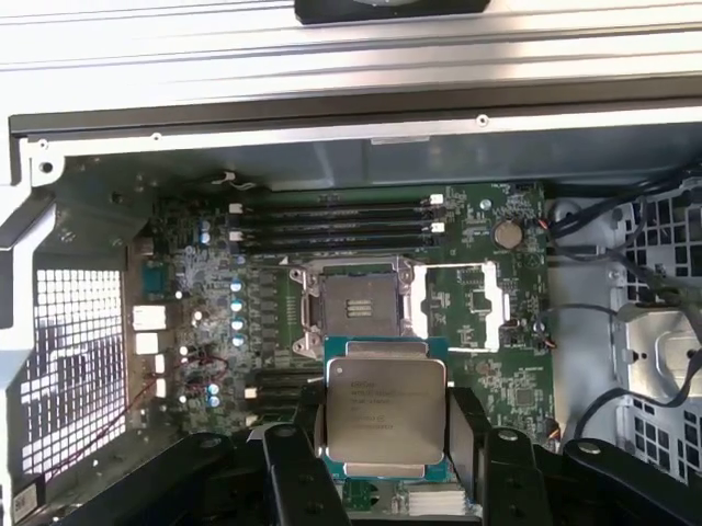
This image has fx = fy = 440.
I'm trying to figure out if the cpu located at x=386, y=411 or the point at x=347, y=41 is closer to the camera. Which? The cpu located at x=386, y=411.
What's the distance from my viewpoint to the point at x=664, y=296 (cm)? 26.0 cm.
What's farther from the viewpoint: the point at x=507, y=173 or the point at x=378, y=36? The point at x=378, y=36.
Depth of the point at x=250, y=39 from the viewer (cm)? 36.1 cm.
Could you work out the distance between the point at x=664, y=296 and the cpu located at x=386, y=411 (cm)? 20.9 cm.
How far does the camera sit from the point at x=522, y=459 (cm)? 9.9 cm.
